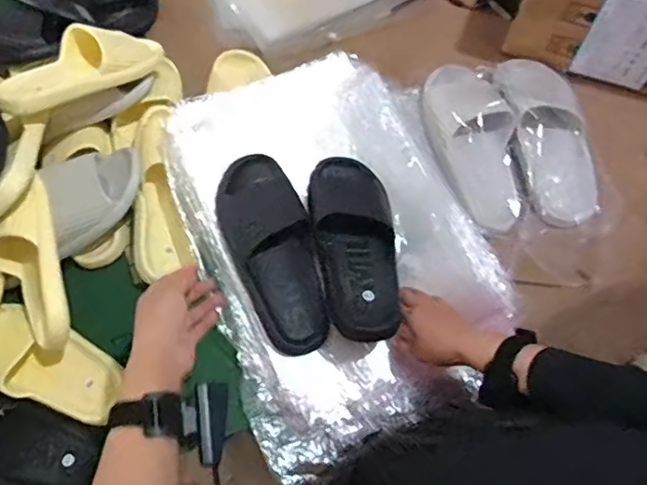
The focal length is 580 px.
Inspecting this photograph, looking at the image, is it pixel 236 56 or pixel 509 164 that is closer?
pixel 509 164

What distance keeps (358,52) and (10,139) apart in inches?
20.23

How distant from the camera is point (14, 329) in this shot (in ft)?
2.407

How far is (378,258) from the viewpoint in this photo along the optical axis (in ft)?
2.294

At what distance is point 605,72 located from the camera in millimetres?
844

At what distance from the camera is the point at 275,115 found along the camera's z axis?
0.800 m

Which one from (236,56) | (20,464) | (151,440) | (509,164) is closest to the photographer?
(151,440)

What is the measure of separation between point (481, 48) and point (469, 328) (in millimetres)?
496

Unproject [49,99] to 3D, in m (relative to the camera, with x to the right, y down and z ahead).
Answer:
(-0.339, -0.177, 0.709)

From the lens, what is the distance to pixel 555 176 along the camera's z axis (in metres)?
0.783

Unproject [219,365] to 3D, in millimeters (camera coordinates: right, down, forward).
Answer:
(-132, 156, 733)

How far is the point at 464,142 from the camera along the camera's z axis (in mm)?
777

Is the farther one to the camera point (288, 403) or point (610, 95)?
point (610, 95)

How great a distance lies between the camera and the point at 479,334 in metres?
0.631

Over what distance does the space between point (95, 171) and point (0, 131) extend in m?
0.118

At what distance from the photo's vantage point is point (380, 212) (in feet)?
2.356

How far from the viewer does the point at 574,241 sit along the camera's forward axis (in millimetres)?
777

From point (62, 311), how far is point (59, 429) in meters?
0.147

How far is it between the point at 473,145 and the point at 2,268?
629 millimetres

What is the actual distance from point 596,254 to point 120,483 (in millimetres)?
638

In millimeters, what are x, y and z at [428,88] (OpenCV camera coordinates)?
(151, -223, 840)

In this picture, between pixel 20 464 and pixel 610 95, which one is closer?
pixel 20 464

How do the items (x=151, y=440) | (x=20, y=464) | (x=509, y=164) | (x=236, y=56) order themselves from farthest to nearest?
(x=236, y=56), (x=509, y=164), (x=20, y=464), (x=151, y=440)
